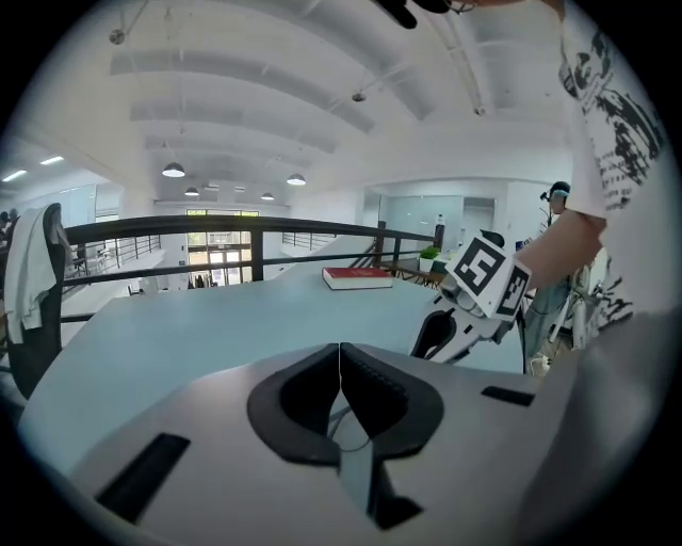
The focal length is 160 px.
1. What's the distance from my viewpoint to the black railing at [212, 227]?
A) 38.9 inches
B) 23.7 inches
B
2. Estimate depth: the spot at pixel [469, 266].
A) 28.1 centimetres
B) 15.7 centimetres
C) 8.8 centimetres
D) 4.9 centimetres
B
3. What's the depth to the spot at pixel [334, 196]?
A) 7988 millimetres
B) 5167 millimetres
B
